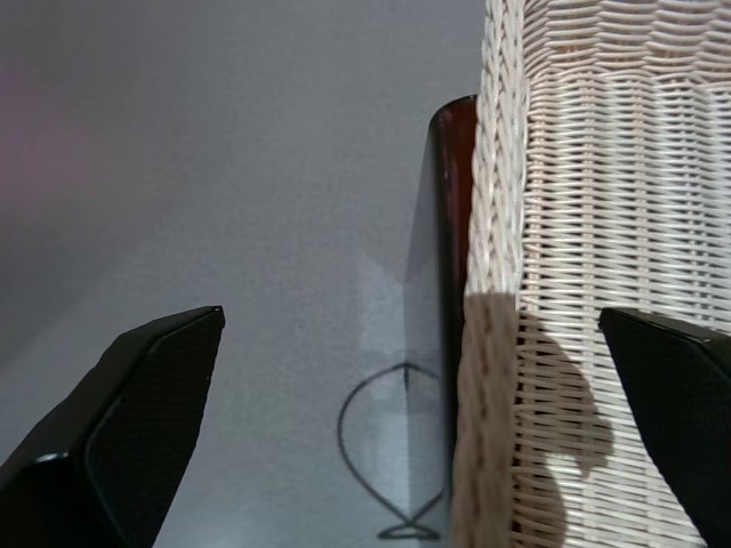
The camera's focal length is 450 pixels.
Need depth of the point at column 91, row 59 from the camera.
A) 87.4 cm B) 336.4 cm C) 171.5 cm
A
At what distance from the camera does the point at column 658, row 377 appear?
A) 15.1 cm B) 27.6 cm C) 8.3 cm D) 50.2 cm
C
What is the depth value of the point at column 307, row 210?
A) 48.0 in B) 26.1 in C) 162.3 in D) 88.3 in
B
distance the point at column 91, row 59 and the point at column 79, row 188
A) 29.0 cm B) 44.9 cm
A
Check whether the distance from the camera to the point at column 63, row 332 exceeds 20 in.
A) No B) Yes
B
